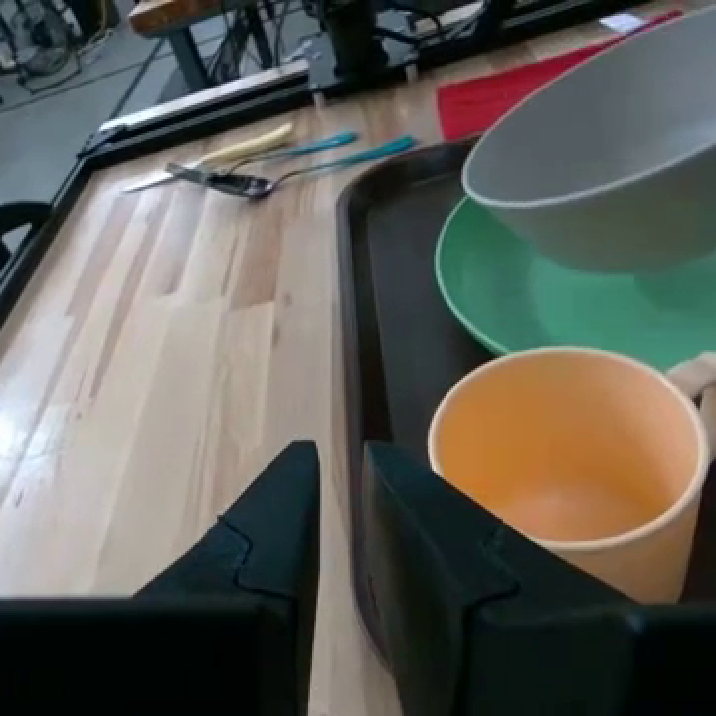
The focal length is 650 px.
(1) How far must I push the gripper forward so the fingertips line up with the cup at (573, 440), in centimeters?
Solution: Around 13.8 centimeters to go.
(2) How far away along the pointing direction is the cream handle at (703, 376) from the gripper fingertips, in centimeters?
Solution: 12.0 centimeters in the pointing direction.
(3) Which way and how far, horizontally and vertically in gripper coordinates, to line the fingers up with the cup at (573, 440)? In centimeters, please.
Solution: To center the cup at (573, 440) on the tool axis, the gripper moves 10.5 centimeters right and 6.3 centimeters down.
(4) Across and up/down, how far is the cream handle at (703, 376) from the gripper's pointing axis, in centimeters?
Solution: The gripper should go 13.9 centimeters right and 2.8 centimeters down.
